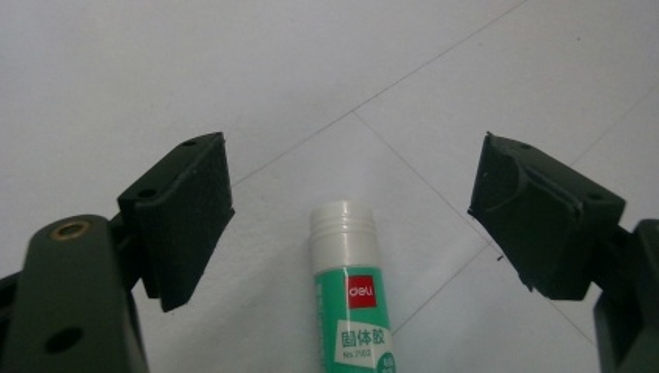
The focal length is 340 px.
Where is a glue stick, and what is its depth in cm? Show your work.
Location: (350, 286)
Endpoints: (318, 293), (382, 284)
Size in the image = sqrt((382 - 318)^2 + (293 - 284)^2) = 65 px
True size: about 2.2 cm
Distance = focal length * true size / size in the image = 340 * 2.2 / 65 = 11.5 cm
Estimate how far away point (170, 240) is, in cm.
7.4
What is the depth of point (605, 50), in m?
0.201
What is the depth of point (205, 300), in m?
0.132
